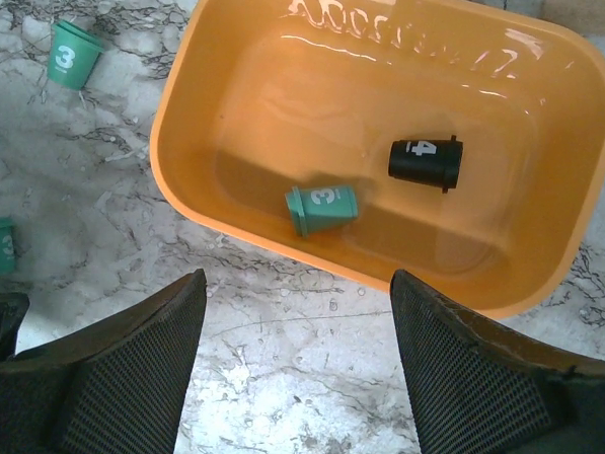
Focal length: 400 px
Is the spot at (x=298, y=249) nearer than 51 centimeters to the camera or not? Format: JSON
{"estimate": true}
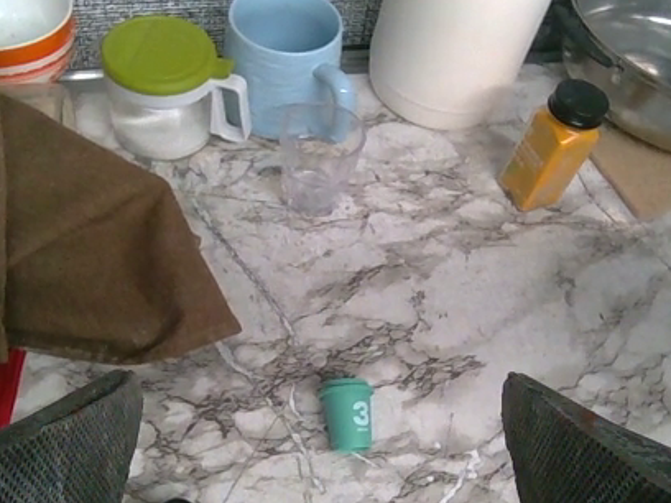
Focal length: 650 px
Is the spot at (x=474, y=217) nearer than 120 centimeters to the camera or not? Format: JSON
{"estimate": true}
